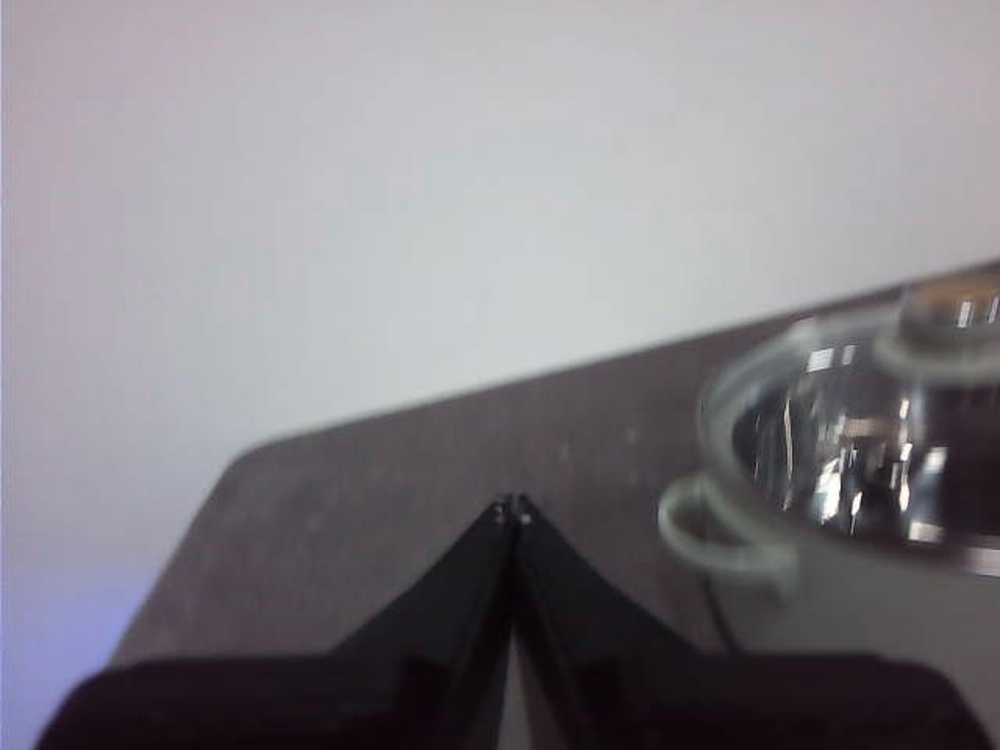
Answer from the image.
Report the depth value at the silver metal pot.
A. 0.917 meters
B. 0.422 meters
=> B. 0.422 meters
